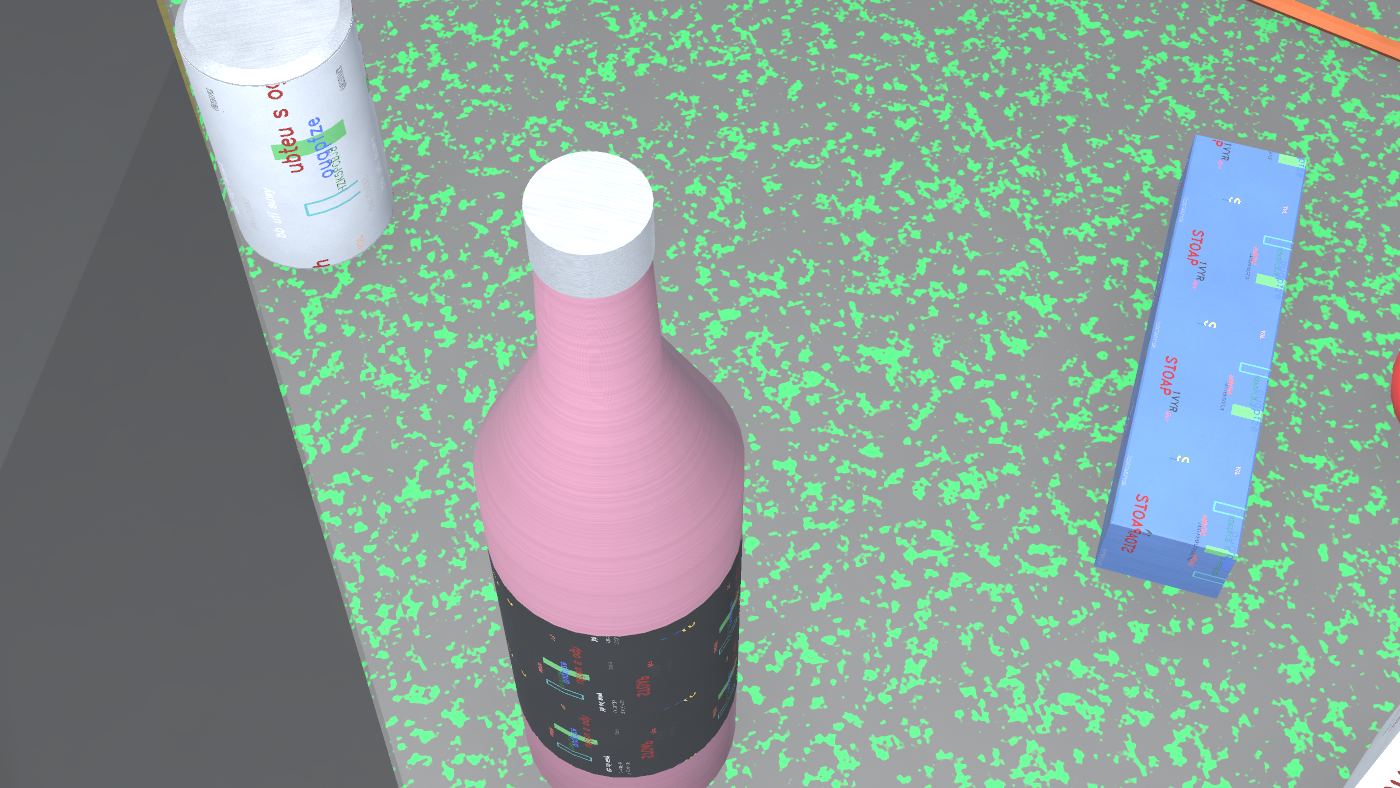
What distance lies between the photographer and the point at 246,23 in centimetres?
70.7

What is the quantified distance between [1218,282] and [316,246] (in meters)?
0.362

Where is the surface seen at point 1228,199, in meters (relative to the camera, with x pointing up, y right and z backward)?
(0.079, 0.214, -0.771)

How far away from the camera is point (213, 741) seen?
5.078 feet

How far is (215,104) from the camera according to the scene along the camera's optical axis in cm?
71.4

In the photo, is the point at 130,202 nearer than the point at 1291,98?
No

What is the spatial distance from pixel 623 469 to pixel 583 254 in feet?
0.271

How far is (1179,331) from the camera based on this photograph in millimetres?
737

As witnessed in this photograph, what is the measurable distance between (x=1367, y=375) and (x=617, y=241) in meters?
0.445

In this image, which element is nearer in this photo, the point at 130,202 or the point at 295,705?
the point at 295,705

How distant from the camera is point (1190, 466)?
70.5 cm

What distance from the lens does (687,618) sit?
549mm

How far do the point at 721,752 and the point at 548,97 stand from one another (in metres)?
0.323

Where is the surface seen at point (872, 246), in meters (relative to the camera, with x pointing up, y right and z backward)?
(0.062, 0.073, -0.804)

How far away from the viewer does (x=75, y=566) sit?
64.29 inches

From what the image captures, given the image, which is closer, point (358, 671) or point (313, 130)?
point (313, 130)

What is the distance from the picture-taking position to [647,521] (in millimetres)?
504

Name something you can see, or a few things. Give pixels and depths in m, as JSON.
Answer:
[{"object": "bottle", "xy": [612, 504], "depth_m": 0.499}]
